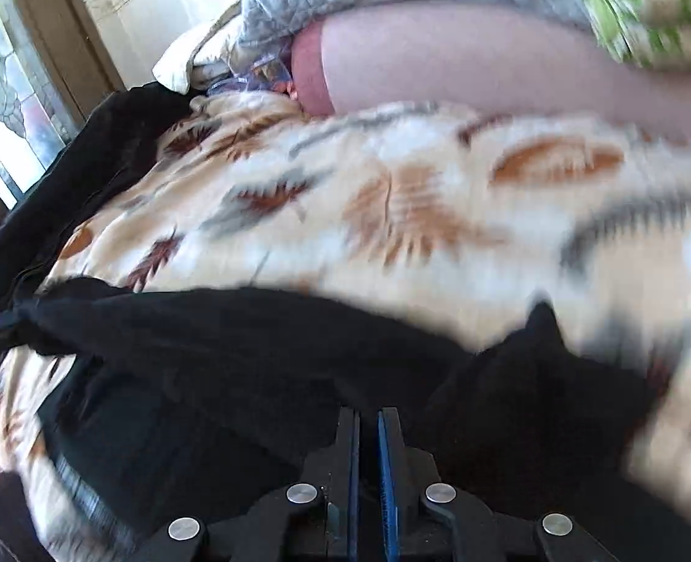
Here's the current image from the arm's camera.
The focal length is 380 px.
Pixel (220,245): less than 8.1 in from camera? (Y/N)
N

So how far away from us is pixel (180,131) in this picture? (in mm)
About 692 mm

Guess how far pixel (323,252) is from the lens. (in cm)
About 32.5 cm

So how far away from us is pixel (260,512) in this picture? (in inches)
About 2.7 in

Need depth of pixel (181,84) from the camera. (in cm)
About 68.2 cm

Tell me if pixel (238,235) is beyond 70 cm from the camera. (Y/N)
N

